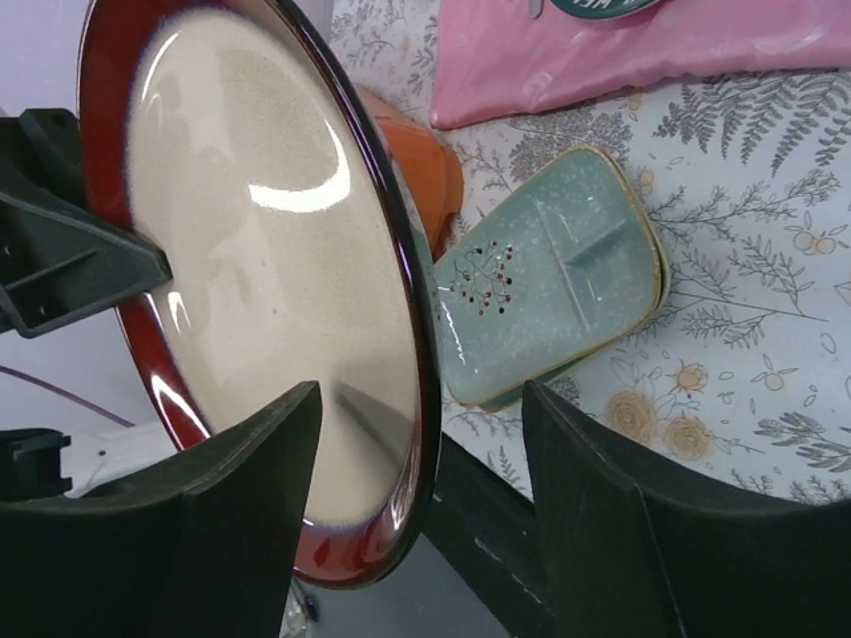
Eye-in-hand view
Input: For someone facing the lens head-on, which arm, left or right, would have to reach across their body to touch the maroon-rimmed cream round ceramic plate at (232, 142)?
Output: Left
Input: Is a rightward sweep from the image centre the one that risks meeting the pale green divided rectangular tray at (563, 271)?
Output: Yes
